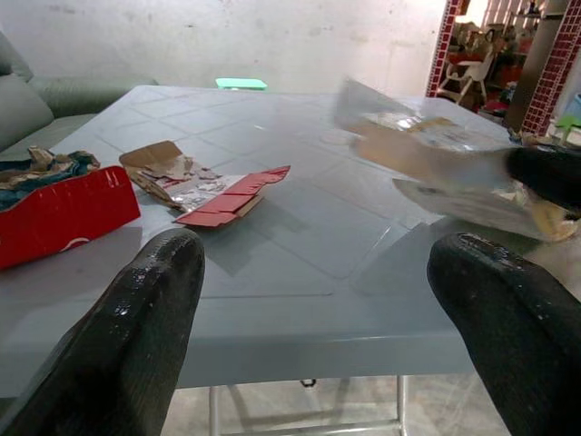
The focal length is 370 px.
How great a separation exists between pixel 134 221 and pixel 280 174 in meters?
0.138

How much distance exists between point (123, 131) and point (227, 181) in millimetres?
274

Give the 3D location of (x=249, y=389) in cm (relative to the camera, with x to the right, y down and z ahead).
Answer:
(-12.0, 46.2, 100.2)

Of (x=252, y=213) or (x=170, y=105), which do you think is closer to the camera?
(x=252, y=213)

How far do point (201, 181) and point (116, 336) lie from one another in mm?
345

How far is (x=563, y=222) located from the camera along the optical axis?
0.937 ft

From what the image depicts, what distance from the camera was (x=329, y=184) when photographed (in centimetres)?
42.1

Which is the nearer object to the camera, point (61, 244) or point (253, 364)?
point (253, 364)

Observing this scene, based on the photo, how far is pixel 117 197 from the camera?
11.62 inches

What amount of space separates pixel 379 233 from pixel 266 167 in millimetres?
186

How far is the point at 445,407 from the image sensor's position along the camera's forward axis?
98.4 cm

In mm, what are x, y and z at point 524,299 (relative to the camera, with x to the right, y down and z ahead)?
(43, 15, 68)

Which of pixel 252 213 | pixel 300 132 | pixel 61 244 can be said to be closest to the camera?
pixel 61 244

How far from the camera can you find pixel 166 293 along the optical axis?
0.239 ft

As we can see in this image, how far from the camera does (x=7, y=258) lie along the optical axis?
24.0cm

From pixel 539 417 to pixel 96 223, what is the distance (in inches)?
11.76

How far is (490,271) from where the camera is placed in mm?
77

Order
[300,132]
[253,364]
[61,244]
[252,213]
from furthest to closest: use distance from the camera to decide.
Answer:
1. [300,132]
2. [252,213]
3. [61,244]
4. [253,364]

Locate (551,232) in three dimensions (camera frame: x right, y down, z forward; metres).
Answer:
(0.205, 0.010, 0.292)

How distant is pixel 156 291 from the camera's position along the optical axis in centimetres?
7.0

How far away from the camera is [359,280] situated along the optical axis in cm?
27.0

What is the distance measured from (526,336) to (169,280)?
0.069m

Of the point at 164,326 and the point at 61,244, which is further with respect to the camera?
the point at 61,244
